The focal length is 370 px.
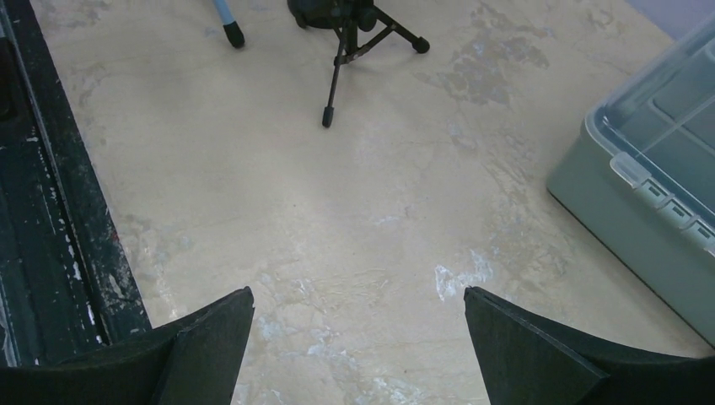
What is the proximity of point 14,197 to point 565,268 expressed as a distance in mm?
546

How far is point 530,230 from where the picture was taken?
365 millimetres

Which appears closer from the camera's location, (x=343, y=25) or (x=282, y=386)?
(x=282, y=386)

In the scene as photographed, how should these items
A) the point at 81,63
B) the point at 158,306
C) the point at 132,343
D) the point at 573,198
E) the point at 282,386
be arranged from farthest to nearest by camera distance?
the point at 81,63 > the point at 573,198 > the point at 158,306 > the point at 282,386 > the point at 132,343

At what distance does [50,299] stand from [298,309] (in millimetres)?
221

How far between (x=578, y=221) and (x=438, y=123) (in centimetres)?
17.8

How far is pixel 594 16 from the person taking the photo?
0.492 meters

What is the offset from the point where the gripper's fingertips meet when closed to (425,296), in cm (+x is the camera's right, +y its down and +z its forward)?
(5.9, 4.6, 19.0)

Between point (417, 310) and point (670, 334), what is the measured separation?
0.230 meters

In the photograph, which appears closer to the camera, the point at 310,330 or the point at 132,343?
the point at 132,343

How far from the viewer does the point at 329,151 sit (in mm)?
396

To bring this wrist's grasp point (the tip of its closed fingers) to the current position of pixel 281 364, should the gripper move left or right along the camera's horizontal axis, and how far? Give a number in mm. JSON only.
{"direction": "left", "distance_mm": 68}

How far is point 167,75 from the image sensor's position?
1.414ft

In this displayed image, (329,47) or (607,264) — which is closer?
(607,264)

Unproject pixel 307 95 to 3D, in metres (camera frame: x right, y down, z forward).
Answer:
(-0.066, -0.129, 0.424)

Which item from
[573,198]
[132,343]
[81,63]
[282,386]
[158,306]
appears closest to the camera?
[132,343]

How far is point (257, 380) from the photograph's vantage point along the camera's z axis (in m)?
0.305

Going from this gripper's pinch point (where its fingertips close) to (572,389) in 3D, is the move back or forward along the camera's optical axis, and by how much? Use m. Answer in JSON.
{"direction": "back", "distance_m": 0.073}

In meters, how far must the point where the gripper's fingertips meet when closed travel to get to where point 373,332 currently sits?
0.192

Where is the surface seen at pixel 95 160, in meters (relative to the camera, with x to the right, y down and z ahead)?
(-0.285, -0.049, 0.384)

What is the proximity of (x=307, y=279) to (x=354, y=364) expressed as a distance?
0.086 m

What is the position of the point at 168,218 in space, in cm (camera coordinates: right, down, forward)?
(-19.4, 1.2, 36.0)

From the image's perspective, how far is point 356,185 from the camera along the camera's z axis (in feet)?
1.247

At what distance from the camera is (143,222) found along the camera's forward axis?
358 millimetres

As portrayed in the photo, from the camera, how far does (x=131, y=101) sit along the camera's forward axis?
0.415 meters

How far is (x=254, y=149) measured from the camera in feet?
1.292

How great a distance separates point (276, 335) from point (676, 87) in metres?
0.345
